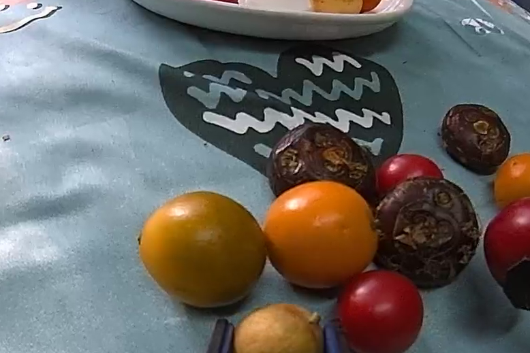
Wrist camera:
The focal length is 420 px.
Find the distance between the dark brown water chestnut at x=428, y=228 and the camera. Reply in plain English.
I'd say 146 mm.
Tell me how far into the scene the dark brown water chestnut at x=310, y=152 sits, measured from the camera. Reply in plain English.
The dark brown water chestnut at x=310, y=152 sits about 168 mm away.
